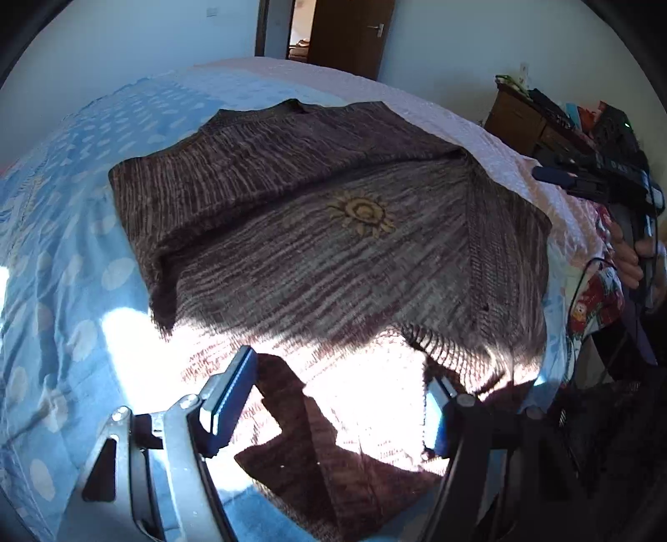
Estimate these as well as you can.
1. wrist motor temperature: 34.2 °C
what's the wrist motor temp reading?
The wrist motor temperature reads 34.2 °C.
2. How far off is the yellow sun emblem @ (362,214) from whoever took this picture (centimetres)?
18.5 centimeters
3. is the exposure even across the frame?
No, a patch of direct sunlight near the bottom is blown out while the rest is much dimmer.
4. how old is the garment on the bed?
Can't tell from a photo.
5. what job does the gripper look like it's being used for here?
It looks like a garment laid out on a bed is being folded or straightened.
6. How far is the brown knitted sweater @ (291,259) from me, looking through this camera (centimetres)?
15.4 centimeters
